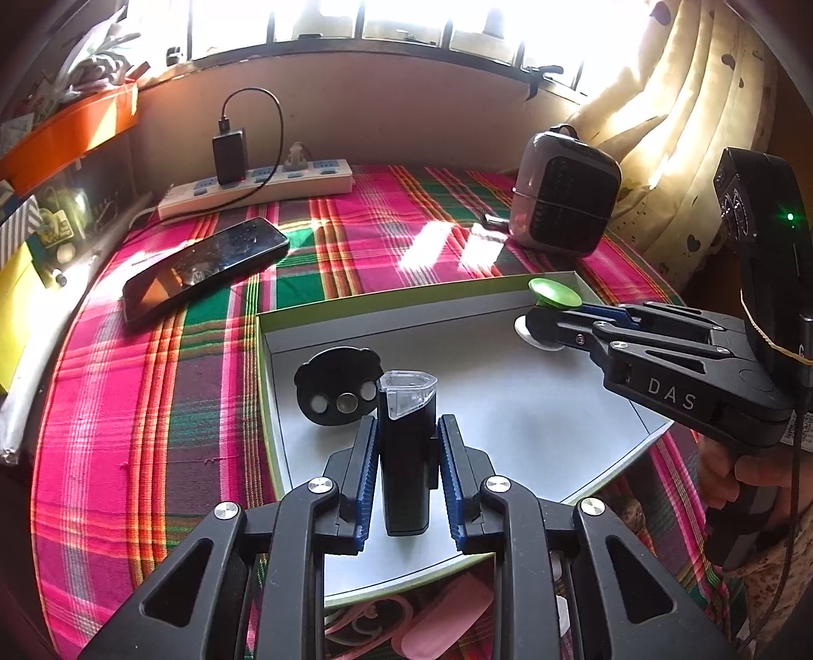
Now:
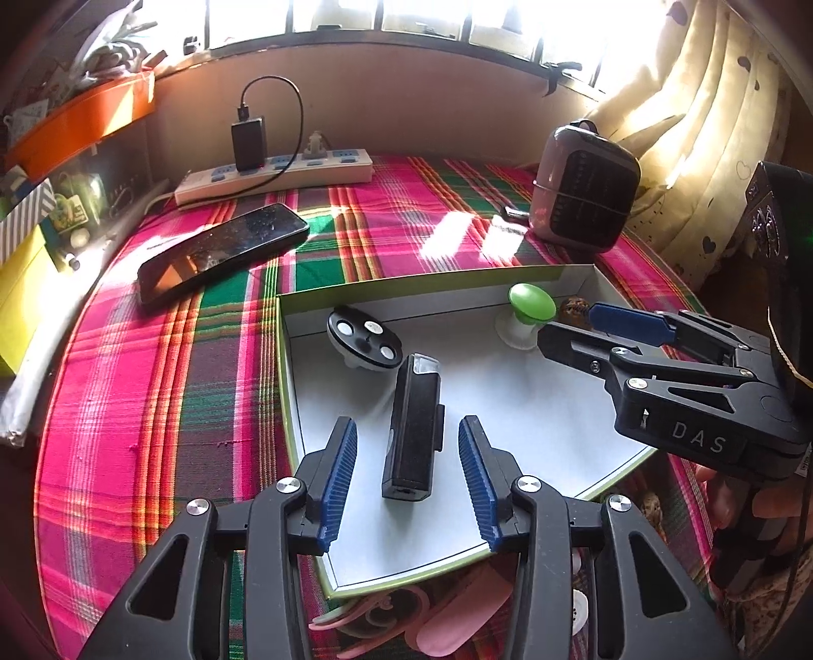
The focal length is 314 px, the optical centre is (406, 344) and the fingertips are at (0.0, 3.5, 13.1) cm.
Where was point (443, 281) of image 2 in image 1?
[422, 294]
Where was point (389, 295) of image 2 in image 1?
[369, 310]
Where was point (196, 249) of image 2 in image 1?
[179, 265]
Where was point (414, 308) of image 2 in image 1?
[393, 322]
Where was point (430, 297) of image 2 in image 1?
[408, 310]
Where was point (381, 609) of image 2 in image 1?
[366, 617]
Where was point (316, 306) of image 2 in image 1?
[296, 323]
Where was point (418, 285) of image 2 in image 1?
[397, 298]
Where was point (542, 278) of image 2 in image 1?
[522, 287]
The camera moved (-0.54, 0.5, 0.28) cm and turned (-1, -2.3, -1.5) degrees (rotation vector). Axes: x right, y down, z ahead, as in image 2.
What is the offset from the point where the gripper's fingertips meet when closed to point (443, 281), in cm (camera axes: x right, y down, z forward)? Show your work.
Same point in image 1: (422, 294)
Lens distortion: small
With the camera's turn undone = (422, 294) rotated by (1, 2.3, 1.5) degrees = (436, 289)
Parallax in y = 289 - 281 = 8 px, too small to triangulate
Depth by eye: about 19.1 cm
Right of the camera = (x - centre x) * depth / focal length = (443 - 406) * 19.1 / 314 = 2.3 cm
Down from the camera = (y - centre y) * depth / focal length = (281 - 344) * 19.1 / 314 = -3.8 cm
Offset = (right, down, depth) - fingertips = (2.3, -3.8, 19.1) - (0.0, 3.5, 13.1) = (2.3, -7.3, 6.0) cm
Between the fingers? no
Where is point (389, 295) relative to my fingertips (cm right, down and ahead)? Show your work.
Same point in image 1: (369, 310)
Lens distortion: too large to triangulate
Depth by eye: about 18.6 cm
Right of the camera = (x - centre x) * depth / focal length = (389 - 406) * 18.6 / 314 = -1.0 cm
Down from the camera = (y - centre y) * depth / focal length = (295 - 344) * 18.6 / 314 = -2.9 cm
Offset = (right, down, depth) - fingertips = (-1.0, -2.9, 18.6) - (0.0, 3.5, 13.1) = (-1.0, -6.4, 5.5) cm
Between the fingers? no
